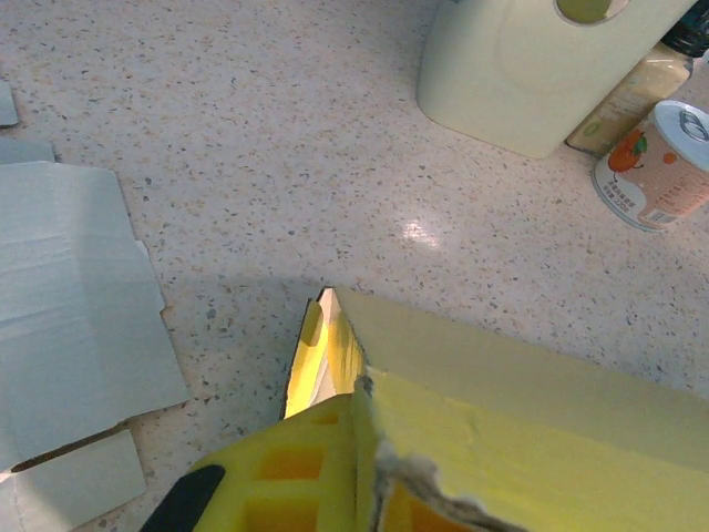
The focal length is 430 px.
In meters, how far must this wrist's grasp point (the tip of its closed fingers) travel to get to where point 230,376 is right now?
0.109

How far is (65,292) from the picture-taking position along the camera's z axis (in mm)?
172

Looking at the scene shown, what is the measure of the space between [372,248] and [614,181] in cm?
20.9

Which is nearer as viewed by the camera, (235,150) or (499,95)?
(235,150)

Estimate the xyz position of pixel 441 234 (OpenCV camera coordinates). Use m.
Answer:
(0.054, -0.019, 0.266)

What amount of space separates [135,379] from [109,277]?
0.048 m

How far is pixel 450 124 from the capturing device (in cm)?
32.2

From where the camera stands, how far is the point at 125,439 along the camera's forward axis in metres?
0.159

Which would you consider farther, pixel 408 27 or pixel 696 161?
pixel 408 27

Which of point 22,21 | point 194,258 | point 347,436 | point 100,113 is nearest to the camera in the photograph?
point 347,436

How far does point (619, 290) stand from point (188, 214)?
273 mm

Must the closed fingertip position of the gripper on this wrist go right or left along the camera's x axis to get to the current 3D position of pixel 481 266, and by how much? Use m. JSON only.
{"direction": "right", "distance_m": 0.076}

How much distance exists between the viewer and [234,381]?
0.609 feet

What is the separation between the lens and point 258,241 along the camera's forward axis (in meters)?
0.226

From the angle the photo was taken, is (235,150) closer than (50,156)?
No

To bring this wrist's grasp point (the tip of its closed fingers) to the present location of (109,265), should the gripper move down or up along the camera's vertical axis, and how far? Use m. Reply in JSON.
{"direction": "up", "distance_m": 0.034}

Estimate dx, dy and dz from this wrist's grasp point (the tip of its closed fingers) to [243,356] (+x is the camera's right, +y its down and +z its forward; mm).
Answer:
(-51, 6, 99)

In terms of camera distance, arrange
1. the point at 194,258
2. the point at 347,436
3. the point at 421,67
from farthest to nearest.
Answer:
the point at 421,67 → the point at 194,258 → the point at 347,436

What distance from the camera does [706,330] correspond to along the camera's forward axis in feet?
0.945

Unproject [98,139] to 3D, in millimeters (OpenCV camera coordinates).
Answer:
(-139, -68, 232)

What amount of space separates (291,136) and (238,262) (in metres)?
0.100

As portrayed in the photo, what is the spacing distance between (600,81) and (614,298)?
14.2 centimetres

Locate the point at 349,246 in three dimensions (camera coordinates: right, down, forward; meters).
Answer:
(-0.003, -0.010, 0.241)

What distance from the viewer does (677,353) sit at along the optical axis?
26.9 centimetres

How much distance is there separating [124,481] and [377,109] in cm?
26.8

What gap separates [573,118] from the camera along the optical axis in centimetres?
30.4

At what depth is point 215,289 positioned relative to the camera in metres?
0.205
